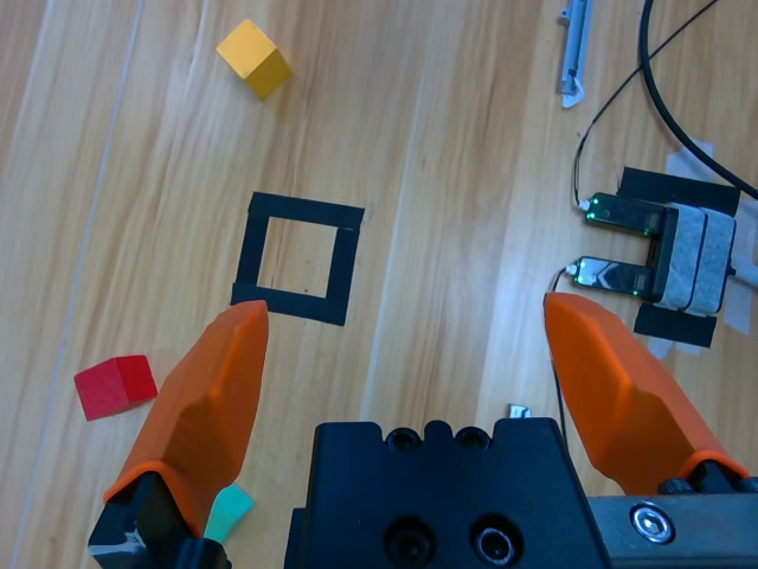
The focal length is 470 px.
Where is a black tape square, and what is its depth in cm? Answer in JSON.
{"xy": [297, 260], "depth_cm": 40.3}
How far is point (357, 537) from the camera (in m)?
0.063
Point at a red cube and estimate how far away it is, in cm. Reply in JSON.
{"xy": [114, 387], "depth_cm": 37.3}
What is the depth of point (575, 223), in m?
0.375
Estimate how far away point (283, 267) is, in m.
0.404
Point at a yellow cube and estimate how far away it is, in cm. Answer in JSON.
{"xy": [255, 57], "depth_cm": 38.4}
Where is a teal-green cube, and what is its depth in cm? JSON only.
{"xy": [226, 513], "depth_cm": 36.4}
